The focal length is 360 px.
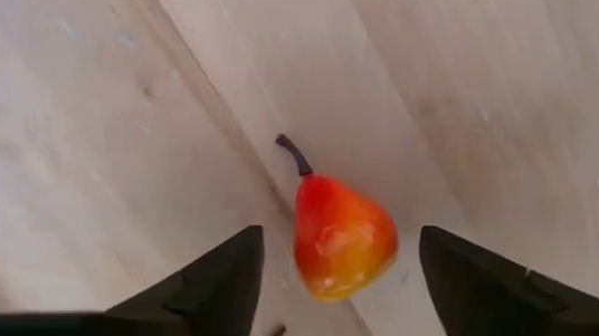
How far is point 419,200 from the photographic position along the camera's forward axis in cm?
11.1

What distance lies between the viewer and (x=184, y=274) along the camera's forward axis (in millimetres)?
73

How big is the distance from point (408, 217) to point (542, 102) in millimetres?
52

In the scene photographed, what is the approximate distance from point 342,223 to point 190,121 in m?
0.054

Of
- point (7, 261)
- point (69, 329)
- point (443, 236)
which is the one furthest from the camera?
point (7, 261)

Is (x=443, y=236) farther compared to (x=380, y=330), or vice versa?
(x=380, y=330)

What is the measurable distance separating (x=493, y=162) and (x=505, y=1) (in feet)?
0.150

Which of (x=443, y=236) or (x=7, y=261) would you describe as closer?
(x=443, y=236)

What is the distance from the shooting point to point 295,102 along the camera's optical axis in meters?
0.107

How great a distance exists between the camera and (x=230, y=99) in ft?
0.352

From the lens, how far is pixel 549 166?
0.109 meters

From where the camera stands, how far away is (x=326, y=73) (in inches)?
4.14

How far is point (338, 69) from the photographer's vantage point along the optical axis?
105mm

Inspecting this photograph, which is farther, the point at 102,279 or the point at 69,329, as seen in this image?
the point at 102,279

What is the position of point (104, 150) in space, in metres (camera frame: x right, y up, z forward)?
(-0.059, 0.005, 0.111)

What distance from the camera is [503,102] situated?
10.6 cm

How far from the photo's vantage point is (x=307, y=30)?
0.103 meters

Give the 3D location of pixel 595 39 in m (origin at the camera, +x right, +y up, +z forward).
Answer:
(0.085, 0.037, 0.102)

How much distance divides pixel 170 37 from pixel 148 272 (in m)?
0.074

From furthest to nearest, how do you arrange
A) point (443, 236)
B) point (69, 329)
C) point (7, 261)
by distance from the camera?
point (7, 261), point (443, 236), point (69, 329)

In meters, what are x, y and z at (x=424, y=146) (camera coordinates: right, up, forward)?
(0.038, 0.006, 0.108)

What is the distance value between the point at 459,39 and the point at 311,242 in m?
0.071

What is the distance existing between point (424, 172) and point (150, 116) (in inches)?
3.31
